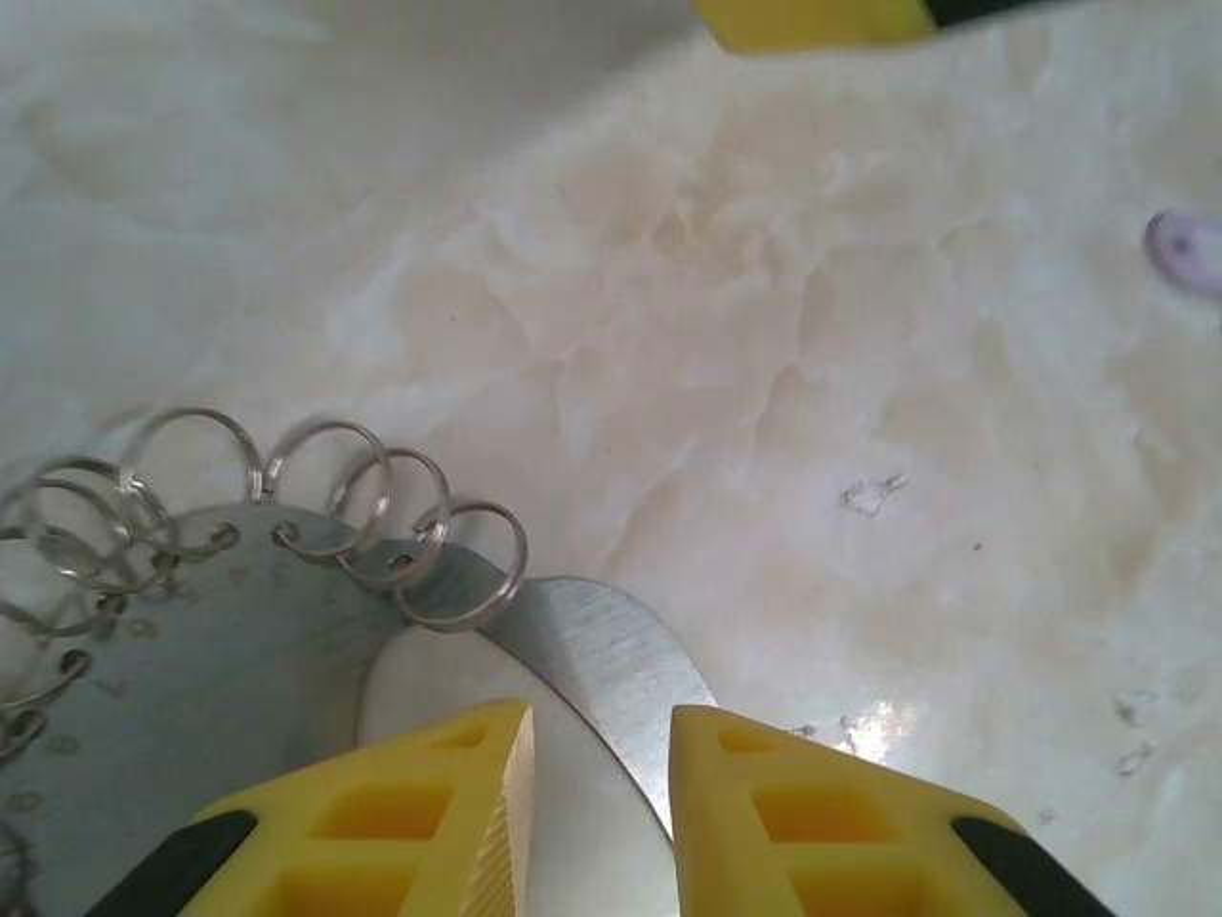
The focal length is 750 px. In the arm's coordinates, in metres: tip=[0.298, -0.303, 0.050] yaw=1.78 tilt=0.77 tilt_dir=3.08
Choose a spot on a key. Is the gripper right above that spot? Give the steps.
Key: at (1184, 255)
Where the gripper would land: (549, 724)
Gap right in the picture ≈ 0.162 m
Gap up in the picture ≈ 0.114 m
Picture right, in the arm's axes = (cos(yaw), sin(yaw)) = (cos(1.78), sin(1.78)) = (-0.208, 0.978)
Picture up, in the arm's axes = (-sin(yaw), cos(yaw)) = (-0.978, -0.208)
Move = gap right × picture right + gap up × picture up = 0.162 × (-0.208, 0.978) + 0.114 × (-0.978, -0.208) = (-0.145, 0.135) m
New position = tip + move = (0.298, -0.303) + (-0.145, 0.135) = (0.153, -0.168) m
Length of the move = √((-0.145)² + 0.135²) = 0.198 m
Lined up (within 0.02 m)? 0.198 ≥ 0.02, so no
